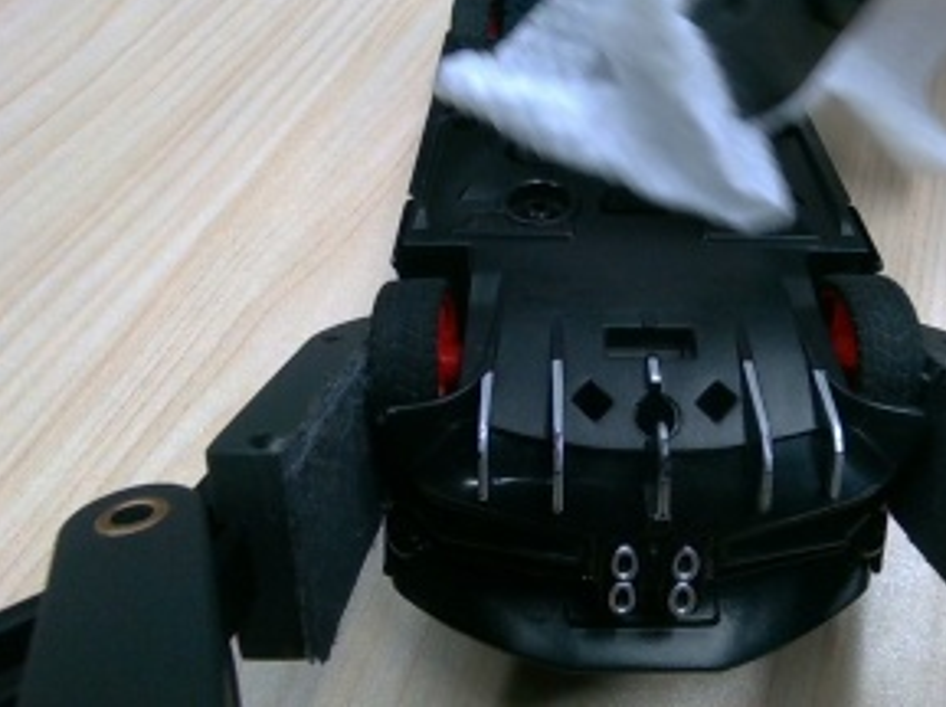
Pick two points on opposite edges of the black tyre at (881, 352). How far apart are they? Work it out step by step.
Real span: about 1.6 cm
Edge pixels: (856, 275), (898, 403)
Span in the image = sqrt((898 - 856)^2 + (403 - 275)^2) = 135 px
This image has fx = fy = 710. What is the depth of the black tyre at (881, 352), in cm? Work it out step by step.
Depth = focal length * real span / span in the image = 710 * 1.6 / 135 = 8.4 cm
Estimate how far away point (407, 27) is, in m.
0.194
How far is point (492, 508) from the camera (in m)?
0.072
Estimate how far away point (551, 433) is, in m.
0.071
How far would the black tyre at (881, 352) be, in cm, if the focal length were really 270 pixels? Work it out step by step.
Depth = focal length * real span / span in the image = 270 * 1.6 / 135 = 3.2 cm
